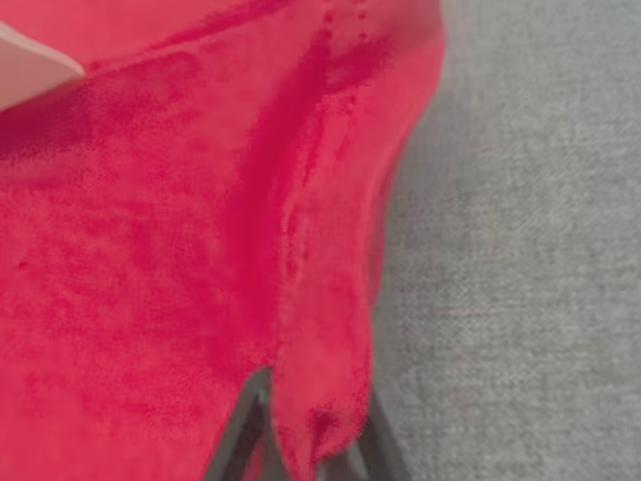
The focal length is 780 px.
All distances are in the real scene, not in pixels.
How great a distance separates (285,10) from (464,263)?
0.183ft

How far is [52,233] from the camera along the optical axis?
13.6 centimetres

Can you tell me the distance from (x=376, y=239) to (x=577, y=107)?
49 mm

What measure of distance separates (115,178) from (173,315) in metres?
0.031

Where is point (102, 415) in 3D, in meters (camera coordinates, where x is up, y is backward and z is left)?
(-0.027, -0.115, 0.033)

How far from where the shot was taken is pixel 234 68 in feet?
0.459

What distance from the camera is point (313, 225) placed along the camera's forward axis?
0.116 meters

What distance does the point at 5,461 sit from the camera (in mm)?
115

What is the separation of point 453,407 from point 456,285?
0.067 ft

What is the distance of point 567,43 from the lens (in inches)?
5.85

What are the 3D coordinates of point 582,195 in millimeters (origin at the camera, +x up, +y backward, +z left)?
(7, -127, -42)

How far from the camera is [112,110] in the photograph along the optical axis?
0.473 feet

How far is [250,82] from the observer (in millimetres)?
137

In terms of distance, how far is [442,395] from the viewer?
0.369 ft

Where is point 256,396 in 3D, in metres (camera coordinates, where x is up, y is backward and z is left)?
(-0.019, -0.094, 0.008)

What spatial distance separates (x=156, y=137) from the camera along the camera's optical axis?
5.44 inches

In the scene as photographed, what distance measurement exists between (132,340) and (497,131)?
0.072m
